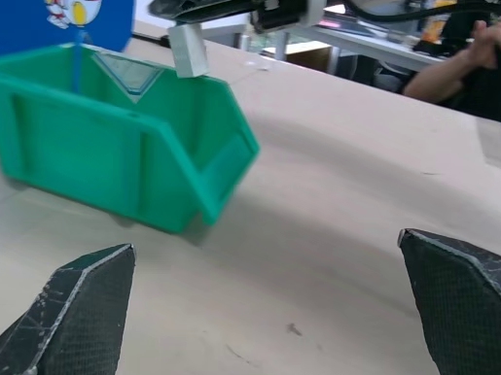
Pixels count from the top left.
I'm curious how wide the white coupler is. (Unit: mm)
Somewhere near 24 millimetres.
